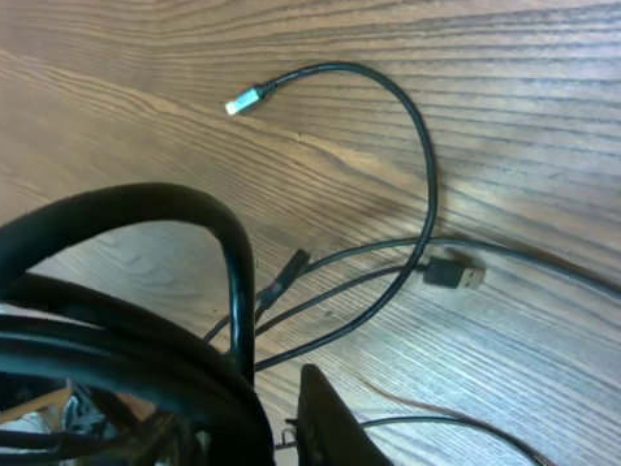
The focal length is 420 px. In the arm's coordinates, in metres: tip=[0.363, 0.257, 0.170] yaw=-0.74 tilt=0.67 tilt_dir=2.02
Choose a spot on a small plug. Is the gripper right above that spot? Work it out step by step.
Small plug: at (447, 275)
Spot straight below the gripper: (465, 243)
Error right in the image ≈ -0.007 m
Error up in the image ≈ -0.019 m
Image right, in the arm's axes = (cos(yaw), sin(yaw)) = (cos(-0.74), sin(-0.74)) = (0.738, -0.674)
Image up, in the arm's axes = (-sin(yaw), cos(yaw)) = (0.674, 0.738)
Move = error right × image right + error up × image up = -0.007 × (0.738, -0.674) + (-0.019) × (0.674, 0.738) = (-0.018, -0.009) m
New position = tip + move = (0.363, 0.257) + (-0.018, -0.009) = (0.345, 0.248) m
Length of the move = √((-0.018)² + (-0.009)²) = 0.02012 m
Lined up (within 0.02 m)? 0.02012 ≥ 0.02, so no
